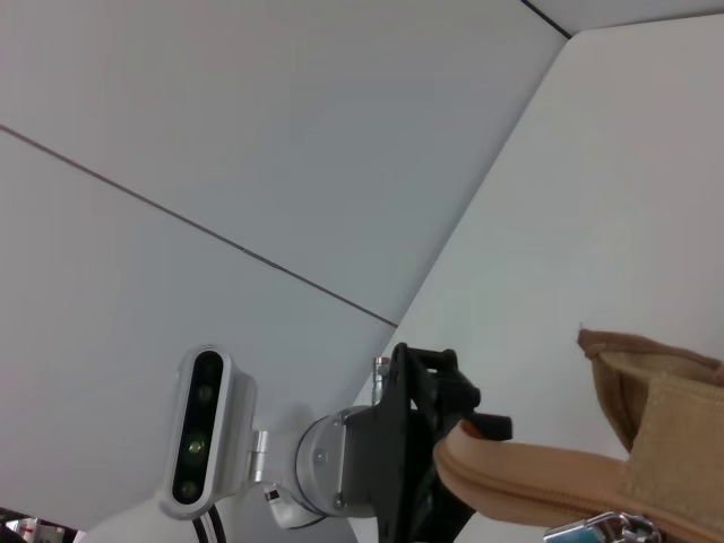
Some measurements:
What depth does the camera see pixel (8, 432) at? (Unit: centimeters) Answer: Around 74.7 centimeters
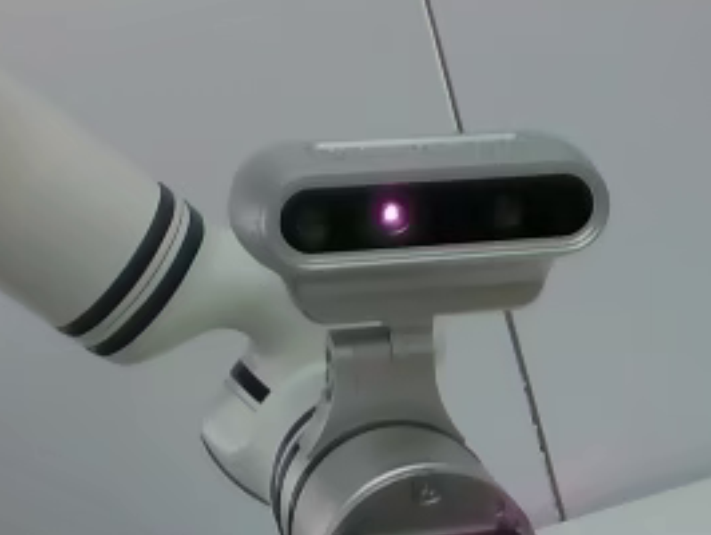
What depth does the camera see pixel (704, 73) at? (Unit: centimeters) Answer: Around 85.5 centimeters
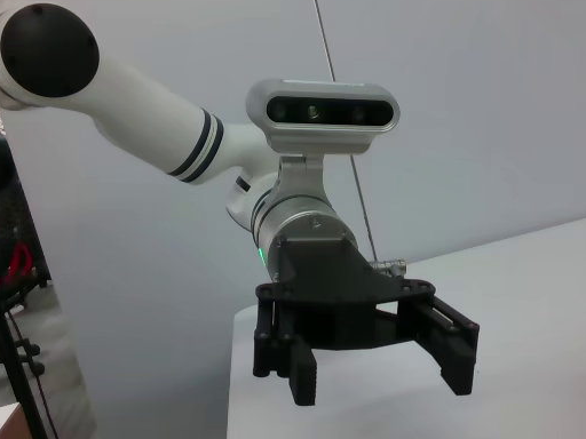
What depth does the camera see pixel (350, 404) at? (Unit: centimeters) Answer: Around 53.2 centimeters
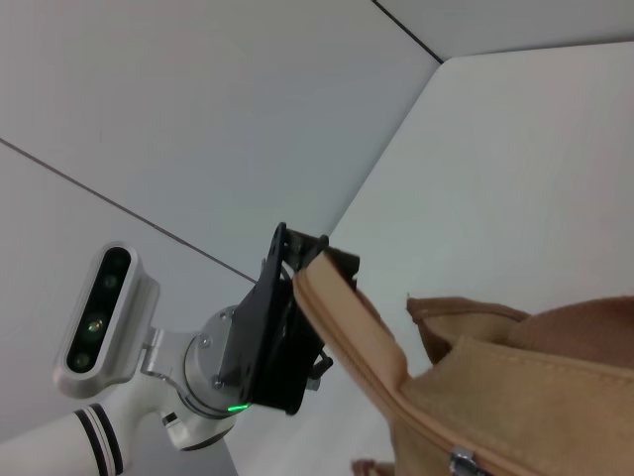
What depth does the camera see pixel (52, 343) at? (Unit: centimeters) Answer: Around 75.4 centimeters
